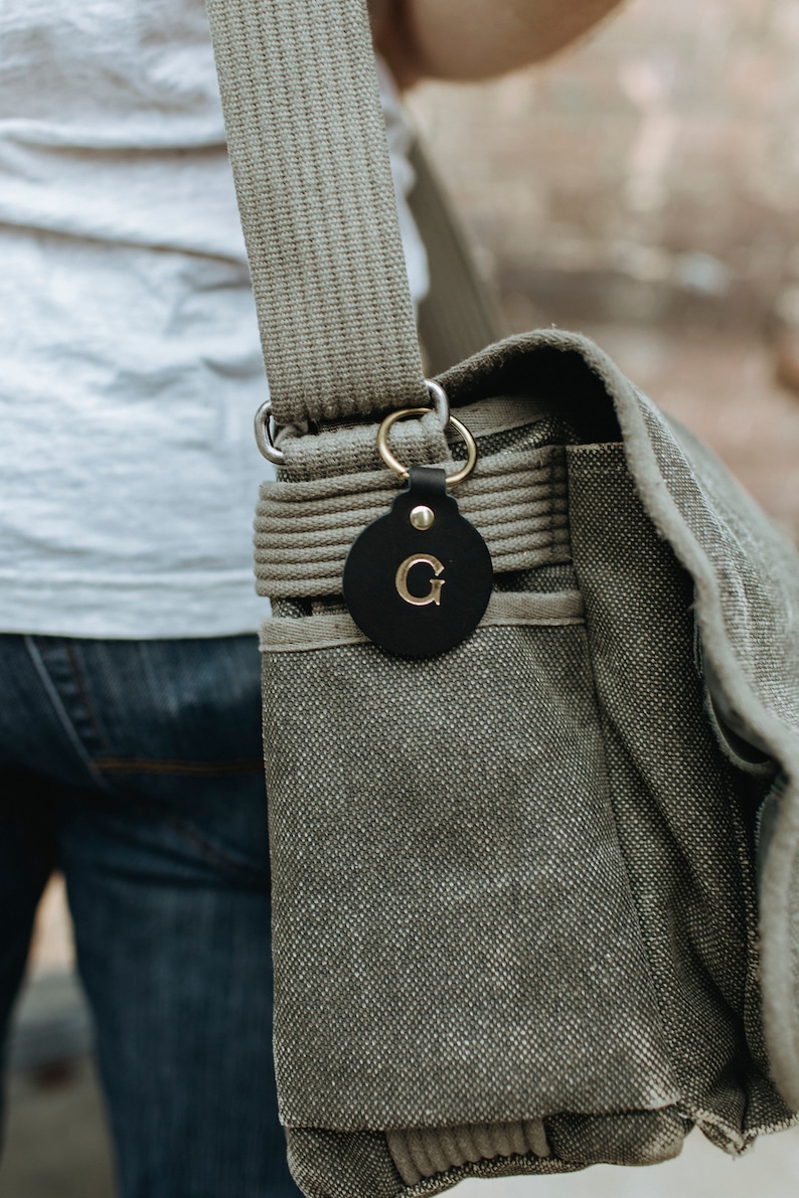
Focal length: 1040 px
**I'd like the distance from the camera to the metal d-ring at (438, 405). Answer in centimeters. Roughly is fine. Number only.**
33

**If you measured the metal d-ring at (438, 405) with a tape, what would you get along its longest side in centimeters? Roughly is fine. Number only.**
7

**Width of the black leather keychain please. Answer in centimeters. Roughly is fine. Number only.**
4

**How long is the black leather keychain in reality in centimeters? Roughly is fine. Number only.**
8

**From the camera, how far is the black leather keychain in centimeters? Roughly is fine. Number only.**
32

